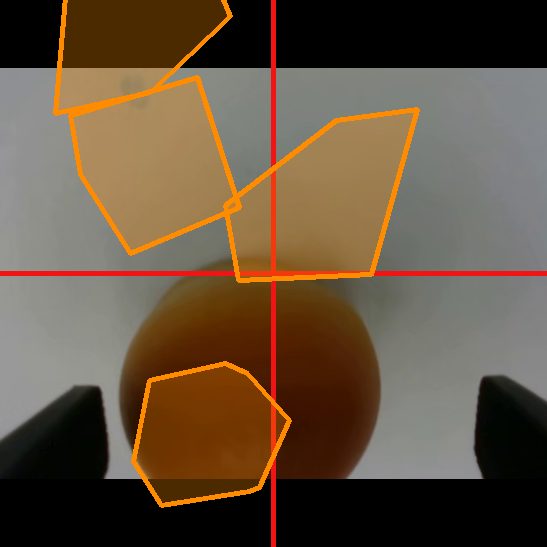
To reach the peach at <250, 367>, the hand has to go left.
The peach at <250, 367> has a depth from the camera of 121 millimeters.
